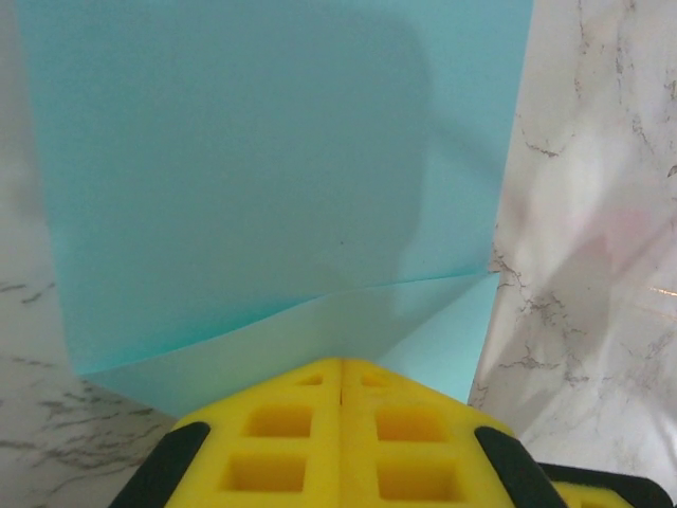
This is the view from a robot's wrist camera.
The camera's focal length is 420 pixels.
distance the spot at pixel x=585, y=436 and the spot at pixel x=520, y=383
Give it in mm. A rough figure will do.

96 mm.

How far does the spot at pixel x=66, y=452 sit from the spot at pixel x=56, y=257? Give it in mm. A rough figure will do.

31 mm.

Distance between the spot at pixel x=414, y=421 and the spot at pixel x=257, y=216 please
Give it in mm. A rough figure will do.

44 mm.

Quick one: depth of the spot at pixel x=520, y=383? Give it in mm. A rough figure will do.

150 mm.

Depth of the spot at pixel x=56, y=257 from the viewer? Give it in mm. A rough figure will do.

56 mm.

